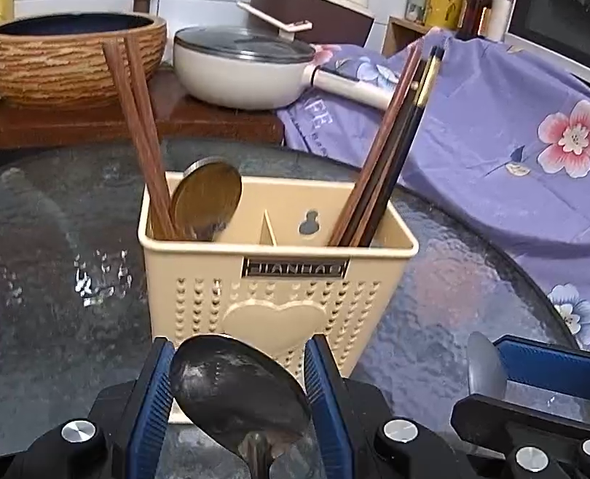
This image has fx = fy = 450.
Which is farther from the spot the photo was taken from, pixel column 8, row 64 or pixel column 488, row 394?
Pixel column 8, row 64
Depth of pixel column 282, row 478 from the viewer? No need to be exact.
11 inches
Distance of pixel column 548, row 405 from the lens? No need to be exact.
14 inches
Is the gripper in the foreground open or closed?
The gripper's fingers are partly closed around the spoon between them.
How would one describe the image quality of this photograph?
The image is somewhat soft and grainy, although the main objects remain clearly recognisable.
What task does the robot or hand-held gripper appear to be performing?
Placing or retrieving a spoon.
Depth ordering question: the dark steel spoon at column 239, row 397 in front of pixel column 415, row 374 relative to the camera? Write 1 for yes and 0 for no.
1
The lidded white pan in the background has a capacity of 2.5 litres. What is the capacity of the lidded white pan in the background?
The lidded white pan has a capacity of 2.5 litres.
